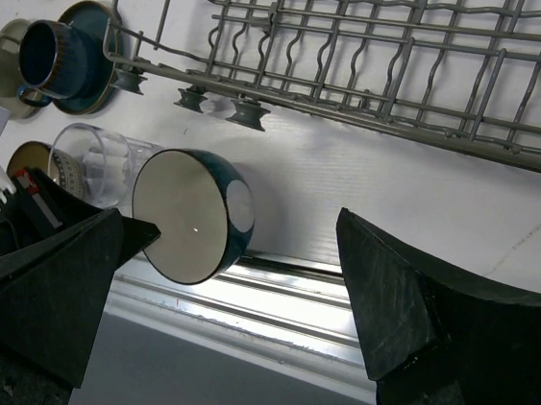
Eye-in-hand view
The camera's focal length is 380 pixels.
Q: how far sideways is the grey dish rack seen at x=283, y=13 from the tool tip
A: right: 4.2 centimetres
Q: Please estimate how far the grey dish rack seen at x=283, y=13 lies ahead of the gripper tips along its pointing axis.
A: 24.5 centimetres
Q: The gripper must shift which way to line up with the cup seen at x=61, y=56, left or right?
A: left
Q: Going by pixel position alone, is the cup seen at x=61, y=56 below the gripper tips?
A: no
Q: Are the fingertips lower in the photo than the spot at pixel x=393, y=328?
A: no
